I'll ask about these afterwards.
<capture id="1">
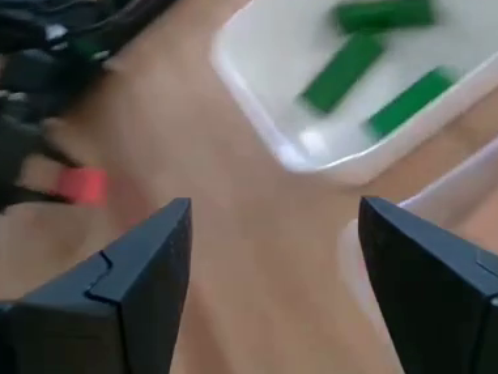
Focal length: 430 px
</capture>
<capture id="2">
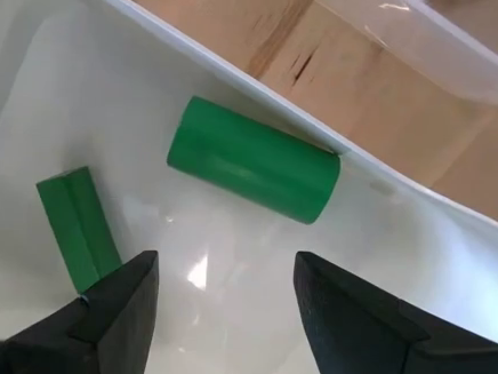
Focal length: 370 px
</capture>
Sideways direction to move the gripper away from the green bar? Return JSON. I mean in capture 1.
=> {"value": "left"}
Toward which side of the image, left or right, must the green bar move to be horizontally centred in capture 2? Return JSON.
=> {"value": "right"}
